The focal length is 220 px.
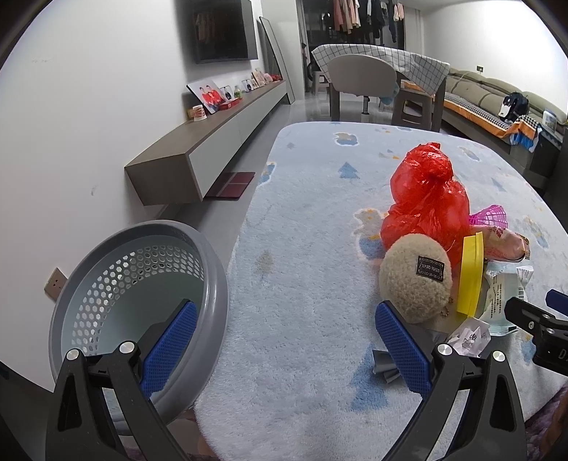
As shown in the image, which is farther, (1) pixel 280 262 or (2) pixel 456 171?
(2) pixel 456 171

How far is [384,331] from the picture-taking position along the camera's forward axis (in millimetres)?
94

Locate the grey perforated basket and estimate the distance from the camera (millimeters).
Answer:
(141,287), 306 millimeters

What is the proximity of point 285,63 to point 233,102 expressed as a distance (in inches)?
91.67

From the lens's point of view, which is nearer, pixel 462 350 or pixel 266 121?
pixel 462 350

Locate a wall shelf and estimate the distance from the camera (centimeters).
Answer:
[199, 149], 74.2 centimeters

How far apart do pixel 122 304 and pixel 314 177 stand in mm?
378

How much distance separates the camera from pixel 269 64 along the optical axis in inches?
101.61

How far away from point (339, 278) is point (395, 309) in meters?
0.108

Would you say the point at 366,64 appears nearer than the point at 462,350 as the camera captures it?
No

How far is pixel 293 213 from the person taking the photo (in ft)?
0.910

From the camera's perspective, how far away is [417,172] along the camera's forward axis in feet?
0.602

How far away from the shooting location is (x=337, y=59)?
34.01 inches

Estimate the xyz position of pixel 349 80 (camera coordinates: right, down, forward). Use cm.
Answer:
(33.9, -79.7, 94.5)

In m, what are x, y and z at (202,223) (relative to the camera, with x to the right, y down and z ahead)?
(-0.384, -0.033, 1.001)

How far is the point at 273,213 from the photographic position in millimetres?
281

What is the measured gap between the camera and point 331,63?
0.911 metres

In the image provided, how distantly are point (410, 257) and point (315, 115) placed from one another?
259.2 cm

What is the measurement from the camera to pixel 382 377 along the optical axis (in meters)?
0.128

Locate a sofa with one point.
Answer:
(504, 105)
